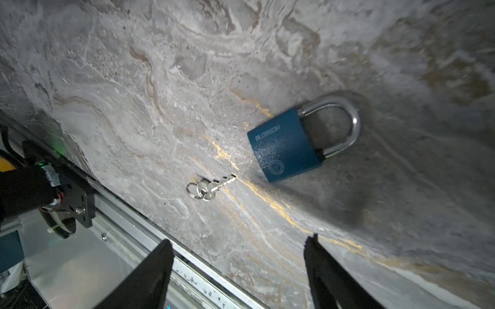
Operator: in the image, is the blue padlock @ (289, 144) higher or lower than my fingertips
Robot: higher
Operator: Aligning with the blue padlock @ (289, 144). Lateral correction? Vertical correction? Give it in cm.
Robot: 3.2 to the right and 4.4 up
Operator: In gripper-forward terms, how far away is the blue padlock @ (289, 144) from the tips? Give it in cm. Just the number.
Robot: 3.2
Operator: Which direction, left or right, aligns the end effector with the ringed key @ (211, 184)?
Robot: left
